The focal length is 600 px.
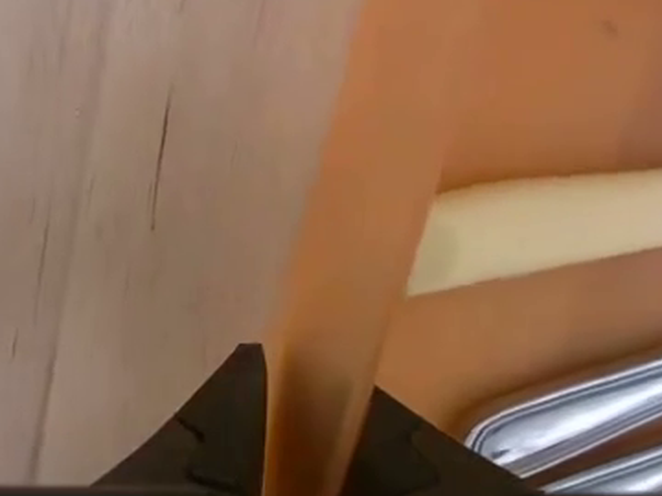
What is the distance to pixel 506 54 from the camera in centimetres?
12.7

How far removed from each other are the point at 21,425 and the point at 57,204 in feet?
0.159

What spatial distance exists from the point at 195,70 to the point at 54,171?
35mm

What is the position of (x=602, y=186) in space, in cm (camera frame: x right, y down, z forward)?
(5.5, -1.3, 13.5)

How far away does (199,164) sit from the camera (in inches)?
4.69

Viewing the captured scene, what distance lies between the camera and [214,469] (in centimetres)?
6.0

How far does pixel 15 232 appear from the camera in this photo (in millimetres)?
111

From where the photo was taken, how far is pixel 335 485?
0.267 ft

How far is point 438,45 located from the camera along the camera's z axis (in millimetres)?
124

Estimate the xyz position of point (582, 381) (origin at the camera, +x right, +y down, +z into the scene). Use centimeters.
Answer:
(5.5, 3.0, 14.4)

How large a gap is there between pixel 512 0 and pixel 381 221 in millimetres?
51

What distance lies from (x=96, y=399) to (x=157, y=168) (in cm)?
5.1

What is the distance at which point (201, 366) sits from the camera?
0.413 feet

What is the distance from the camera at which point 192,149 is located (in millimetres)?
118

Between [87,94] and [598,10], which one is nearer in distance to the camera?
[87,94]

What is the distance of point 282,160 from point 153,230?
30 mm

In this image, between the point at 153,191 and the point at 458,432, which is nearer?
the point at 153,191

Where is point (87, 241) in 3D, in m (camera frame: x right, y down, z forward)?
(-0.050, -0.001, 0.115)

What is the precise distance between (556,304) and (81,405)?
0.106 meters

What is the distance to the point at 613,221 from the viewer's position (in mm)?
134

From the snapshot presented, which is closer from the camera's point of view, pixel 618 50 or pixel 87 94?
pixel 87 94
